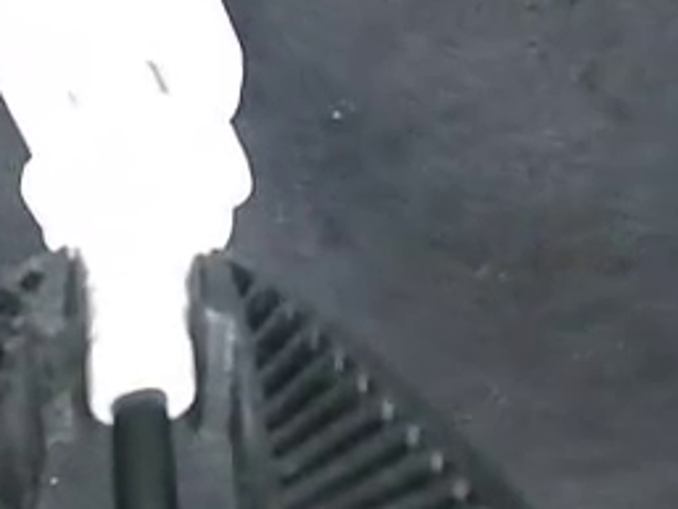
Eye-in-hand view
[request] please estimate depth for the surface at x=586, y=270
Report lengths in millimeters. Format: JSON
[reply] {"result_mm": 195}
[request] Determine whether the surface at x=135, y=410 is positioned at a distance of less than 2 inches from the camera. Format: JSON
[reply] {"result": false}
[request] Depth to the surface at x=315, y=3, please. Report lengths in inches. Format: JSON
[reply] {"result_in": 6.6}
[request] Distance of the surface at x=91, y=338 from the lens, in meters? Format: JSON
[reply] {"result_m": 0.125}
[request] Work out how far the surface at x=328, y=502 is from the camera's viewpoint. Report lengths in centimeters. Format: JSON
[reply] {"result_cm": 9.7}
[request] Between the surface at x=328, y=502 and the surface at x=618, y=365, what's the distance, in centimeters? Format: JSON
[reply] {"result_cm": 11.8}
